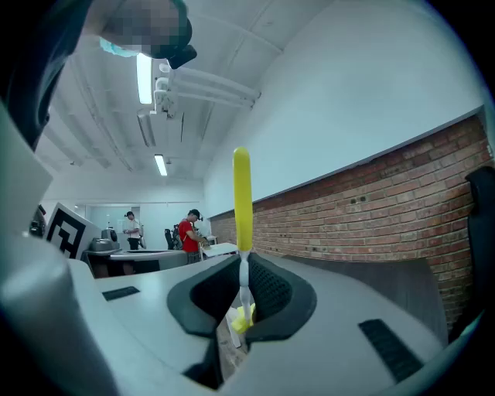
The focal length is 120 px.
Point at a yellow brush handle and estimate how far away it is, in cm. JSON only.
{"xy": [243, 201], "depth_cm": 9.0}
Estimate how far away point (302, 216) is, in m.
1.052
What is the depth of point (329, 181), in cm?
81.9
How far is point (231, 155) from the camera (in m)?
2.169
